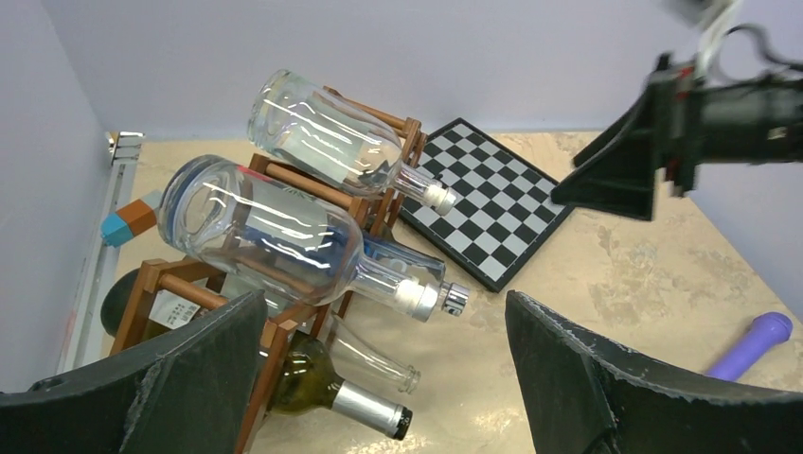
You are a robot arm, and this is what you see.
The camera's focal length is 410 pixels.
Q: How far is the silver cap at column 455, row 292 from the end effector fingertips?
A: 310 mm.
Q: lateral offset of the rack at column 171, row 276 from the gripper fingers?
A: Left 178 mm.
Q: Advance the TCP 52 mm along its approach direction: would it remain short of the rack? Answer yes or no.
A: Yes.
